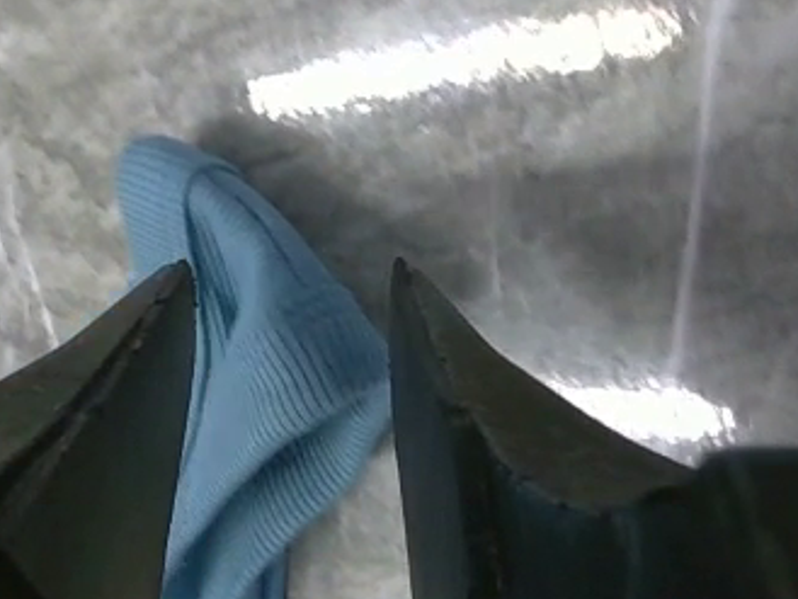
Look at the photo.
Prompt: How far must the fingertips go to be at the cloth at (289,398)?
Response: 27 millimeters

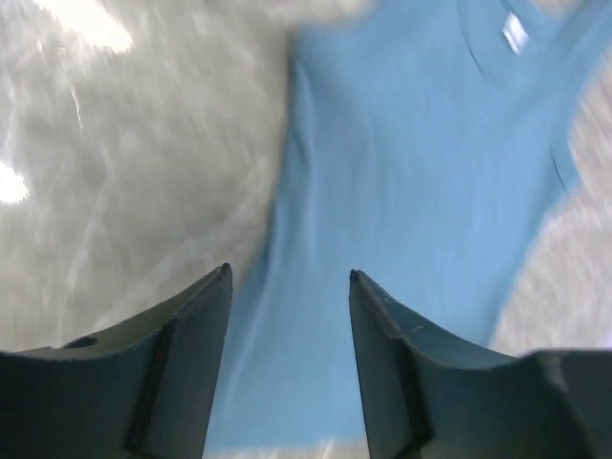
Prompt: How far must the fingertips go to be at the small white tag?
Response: 294 millimeters

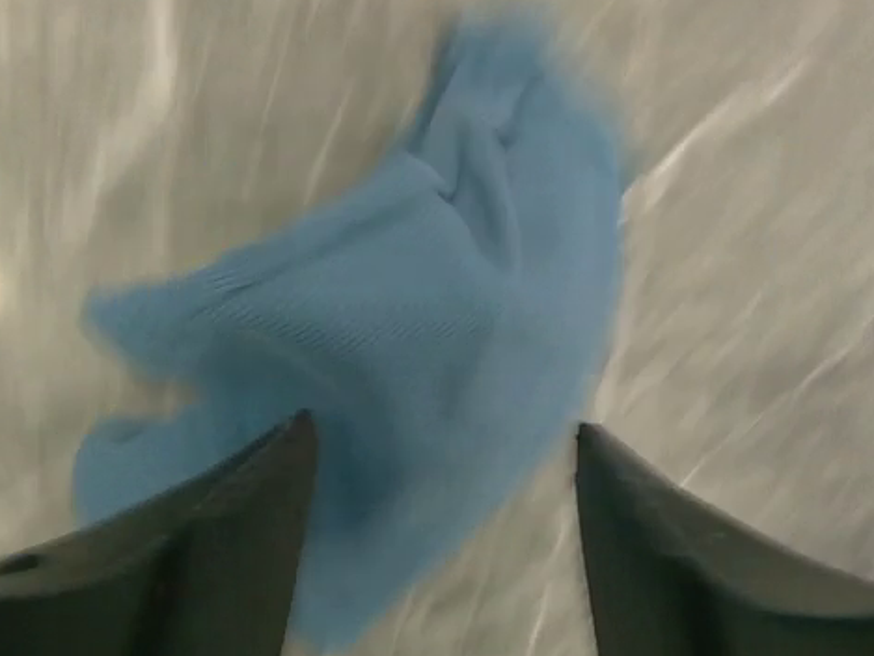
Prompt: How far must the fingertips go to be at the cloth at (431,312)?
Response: 209 millimeters

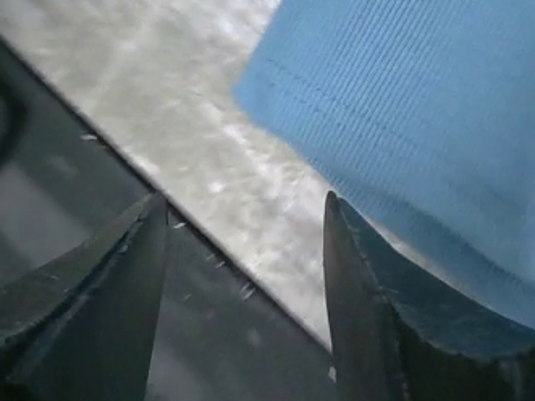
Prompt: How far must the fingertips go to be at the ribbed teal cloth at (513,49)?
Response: 81 millimeters

